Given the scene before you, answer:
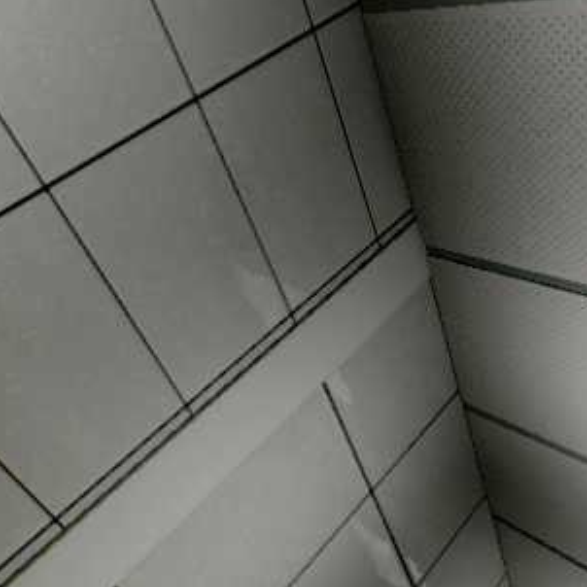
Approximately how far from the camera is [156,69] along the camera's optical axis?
1689 millimetres

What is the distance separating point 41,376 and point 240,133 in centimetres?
89

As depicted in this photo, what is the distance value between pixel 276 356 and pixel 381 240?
0.65m

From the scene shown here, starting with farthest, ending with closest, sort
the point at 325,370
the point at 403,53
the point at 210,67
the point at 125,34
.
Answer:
the point at 325,370, the point at 403,53, the point at 210,67, the point at 125,34

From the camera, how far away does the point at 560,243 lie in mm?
2047

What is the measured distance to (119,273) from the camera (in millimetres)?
1770

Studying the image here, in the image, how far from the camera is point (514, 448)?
3.06 metres

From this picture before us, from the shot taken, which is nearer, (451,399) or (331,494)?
(331,494)

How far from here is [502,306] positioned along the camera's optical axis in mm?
2461

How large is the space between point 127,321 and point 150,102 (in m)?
0.61

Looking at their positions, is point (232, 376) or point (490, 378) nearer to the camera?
point (232, 376)

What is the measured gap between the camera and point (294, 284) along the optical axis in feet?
7.24

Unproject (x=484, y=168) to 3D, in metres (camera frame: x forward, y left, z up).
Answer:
(2.09, -0.66, 0.43)

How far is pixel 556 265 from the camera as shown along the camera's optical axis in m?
2.12

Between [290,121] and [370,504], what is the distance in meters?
1.80

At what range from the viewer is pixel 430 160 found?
226 cm

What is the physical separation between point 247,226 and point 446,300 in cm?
111

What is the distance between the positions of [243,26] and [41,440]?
1.30 metres

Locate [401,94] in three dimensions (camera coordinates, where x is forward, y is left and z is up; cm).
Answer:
(216, -38, 70)

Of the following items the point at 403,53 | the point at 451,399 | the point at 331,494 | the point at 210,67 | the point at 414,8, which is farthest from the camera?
the point at 451,399

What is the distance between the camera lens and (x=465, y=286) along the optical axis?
101 inches

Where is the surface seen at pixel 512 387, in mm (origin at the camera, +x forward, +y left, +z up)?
(2758, -998, -426)

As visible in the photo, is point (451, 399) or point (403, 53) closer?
point (403, 53)
